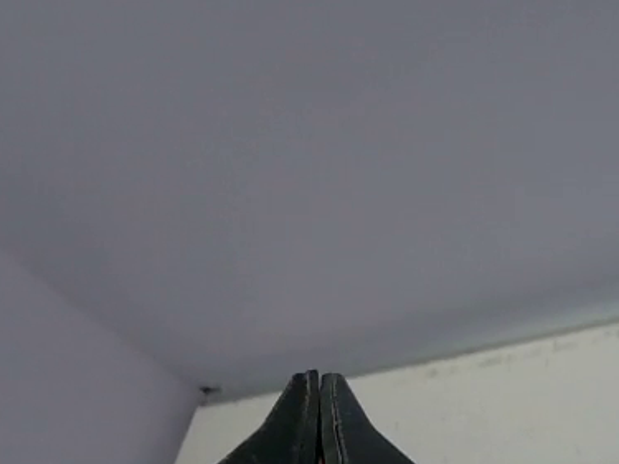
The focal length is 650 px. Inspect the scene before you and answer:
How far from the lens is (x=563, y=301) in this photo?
58.3 centimetres

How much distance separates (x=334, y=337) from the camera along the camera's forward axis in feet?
2.452

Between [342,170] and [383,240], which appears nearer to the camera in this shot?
[342,170]

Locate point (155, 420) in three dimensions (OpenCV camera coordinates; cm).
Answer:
(-22.5, 27.7, 94.0)

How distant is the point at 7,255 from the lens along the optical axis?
826 mm

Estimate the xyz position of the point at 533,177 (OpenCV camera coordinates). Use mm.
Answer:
(172, -41, 496)

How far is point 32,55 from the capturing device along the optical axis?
549mm

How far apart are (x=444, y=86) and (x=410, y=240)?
0.167 m

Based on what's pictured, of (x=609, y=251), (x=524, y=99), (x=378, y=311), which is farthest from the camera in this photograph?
(x=378, y=311)

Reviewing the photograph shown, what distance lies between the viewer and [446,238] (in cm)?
57.2

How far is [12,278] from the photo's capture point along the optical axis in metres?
0.854

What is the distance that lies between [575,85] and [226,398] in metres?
0.677

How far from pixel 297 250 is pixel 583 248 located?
0.263 m

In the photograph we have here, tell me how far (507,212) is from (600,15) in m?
0.177

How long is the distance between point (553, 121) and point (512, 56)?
0.059 metres

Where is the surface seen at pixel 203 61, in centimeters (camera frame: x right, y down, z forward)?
(-8.0, -12.8, 50.6)

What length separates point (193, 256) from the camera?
2.313 ft

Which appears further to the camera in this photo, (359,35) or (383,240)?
(383,240)

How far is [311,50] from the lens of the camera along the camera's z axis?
47.1 centimetres

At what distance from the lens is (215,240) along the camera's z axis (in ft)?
2.206

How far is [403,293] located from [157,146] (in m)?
0.273

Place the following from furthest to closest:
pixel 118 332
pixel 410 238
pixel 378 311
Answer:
pixel 118 332 → pixel 378 311 → pixel 410 238

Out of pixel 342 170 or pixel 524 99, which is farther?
pixel 342 170
